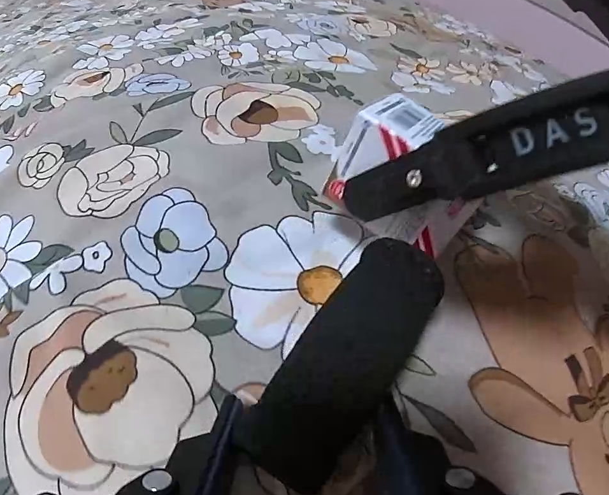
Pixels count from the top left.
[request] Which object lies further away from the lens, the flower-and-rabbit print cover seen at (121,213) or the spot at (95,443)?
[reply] the flower-and-rabbit print cover seen at (121,213)
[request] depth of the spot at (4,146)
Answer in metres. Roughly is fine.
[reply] 0.21 metres
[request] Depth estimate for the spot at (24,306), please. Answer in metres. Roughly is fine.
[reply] 0.13 metres
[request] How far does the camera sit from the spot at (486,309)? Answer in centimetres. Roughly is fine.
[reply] 16 centimetres
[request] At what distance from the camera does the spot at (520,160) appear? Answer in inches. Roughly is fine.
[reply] 3 inches
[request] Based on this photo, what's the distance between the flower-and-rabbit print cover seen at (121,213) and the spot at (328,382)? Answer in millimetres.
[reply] 131 millimetres
